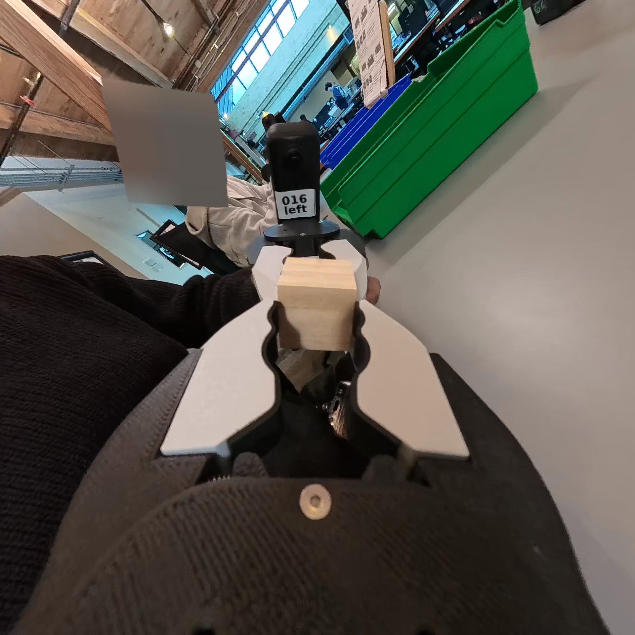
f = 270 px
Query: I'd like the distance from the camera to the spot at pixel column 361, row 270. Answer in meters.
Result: 0.19 m
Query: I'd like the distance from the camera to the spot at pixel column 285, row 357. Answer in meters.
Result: 1.08 m
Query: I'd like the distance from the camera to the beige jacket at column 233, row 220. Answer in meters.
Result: 0.94 m
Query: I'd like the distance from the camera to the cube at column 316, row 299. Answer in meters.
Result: 0.13 m
